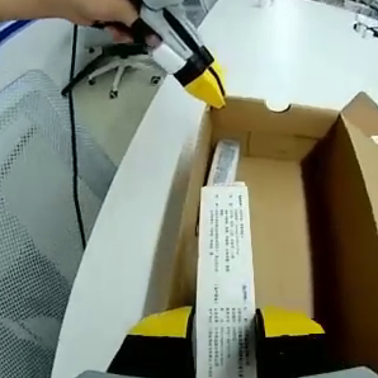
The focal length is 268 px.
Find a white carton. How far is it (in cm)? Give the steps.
Location: (227, 273)
Opposite edges: (196, 293), (254, 293)
Apparent span = 254 − 196 = 58 px
Real span ≈ 2.6 cm
Depth = focal length × real span ÷ apparent span = 268 × 2.6 ÷ 58 = 12.0 cm
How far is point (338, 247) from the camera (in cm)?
24.5
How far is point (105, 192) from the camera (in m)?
0.323
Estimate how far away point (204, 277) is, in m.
0.120
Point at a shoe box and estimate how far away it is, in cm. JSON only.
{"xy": [377, 222], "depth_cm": 19.5}
